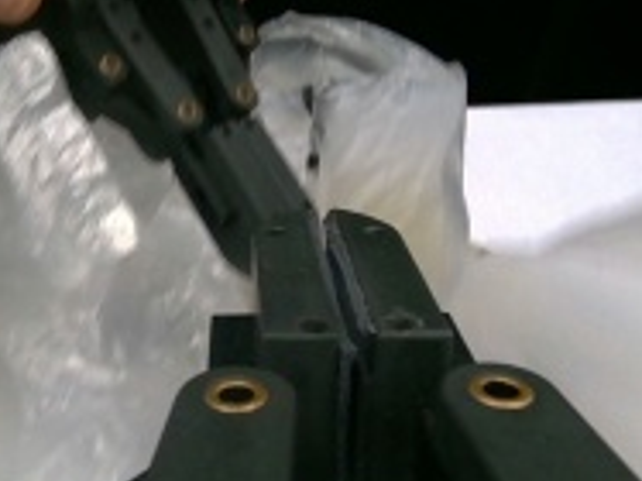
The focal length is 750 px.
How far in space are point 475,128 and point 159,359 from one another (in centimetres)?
26.3

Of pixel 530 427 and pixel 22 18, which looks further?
pixel 22 18

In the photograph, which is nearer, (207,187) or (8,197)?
(207,187)

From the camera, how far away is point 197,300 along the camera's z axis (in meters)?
0.312

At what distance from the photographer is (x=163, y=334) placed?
30.6 cm

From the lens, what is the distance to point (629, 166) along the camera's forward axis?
468 millimetres

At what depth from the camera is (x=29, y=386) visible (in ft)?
0.929

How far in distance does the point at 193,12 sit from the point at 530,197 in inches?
10.44

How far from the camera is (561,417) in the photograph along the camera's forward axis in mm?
69

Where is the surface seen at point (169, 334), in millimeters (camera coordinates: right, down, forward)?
(-63, 39, 306)

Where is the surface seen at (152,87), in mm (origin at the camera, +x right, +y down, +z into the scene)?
(-45, -41, 195)

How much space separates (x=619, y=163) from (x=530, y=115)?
2.47 inches

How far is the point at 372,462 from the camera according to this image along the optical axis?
83 millimetres

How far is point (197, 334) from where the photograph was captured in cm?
30.5

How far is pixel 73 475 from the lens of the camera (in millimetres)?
263

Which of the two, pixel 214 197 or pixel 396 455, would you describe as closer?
pixel 396 455

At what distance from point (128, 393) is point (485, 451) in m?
0.247
